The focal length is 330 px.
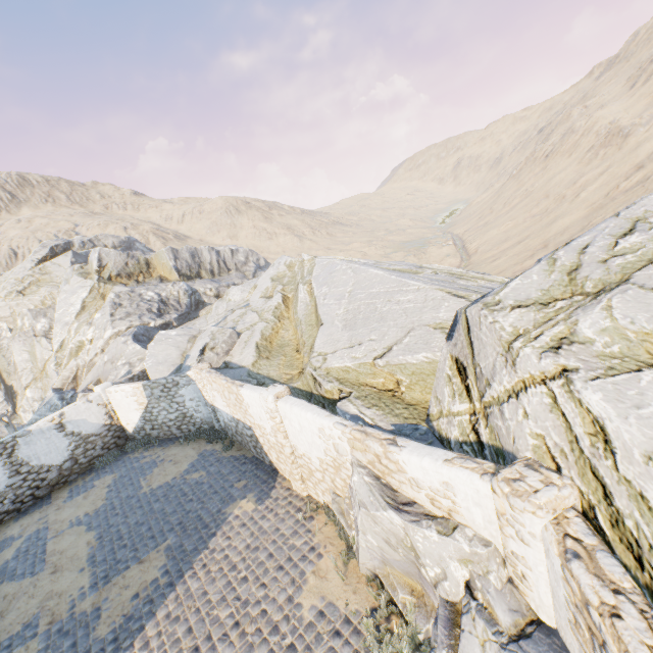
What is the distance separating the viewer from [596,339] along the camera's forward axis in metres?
4.71

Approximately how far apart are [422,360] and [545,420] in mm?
4079

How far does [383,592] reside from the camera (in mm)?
6156

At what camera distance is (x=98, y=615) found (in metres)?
7.63

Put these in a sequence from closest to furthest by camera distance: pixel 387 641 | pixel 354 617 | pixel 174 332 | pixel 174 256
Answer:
pixel 387 641, pixel 354 617, pixel 174 332, pixel 174 256

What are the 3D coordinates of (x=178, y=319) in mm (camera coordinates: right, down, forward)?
(-12404, -554, 27281)

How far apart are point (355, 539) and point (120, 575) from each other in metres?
6.49

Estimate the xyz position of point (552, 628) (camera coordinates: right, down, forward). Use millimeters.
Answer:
(2782, 3712, 4020)

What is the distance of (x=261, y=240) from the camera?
242 feet

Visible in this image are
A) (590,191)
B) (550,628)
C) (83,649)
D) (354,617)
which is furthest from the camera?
(590,191)

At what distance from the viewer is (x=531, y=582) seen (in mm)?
4062

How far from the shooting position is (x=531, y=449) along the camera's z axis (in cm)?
480

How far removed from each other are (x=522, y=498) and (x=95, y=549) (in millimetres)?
11969

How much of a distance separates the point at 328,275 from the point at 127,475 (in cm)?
1243

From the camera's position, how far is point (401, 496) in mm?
5836

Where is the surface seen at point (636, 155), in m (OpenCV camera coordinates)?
(37.52, -20.71, 39.56)

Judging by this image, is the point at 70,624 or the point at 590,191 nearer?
the point at 70,624

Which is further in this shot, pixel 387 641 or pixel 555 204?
pixel 555 204

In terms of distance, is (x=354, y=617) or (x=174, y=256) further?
(x=174, y=256)

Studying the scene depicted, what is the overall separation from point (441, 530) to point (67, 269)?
4248 cm

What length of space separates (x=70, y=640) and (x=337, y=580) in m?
6.14

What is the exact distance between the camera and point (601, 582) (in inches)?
117

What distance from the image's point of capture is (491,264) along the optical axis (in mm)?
41219
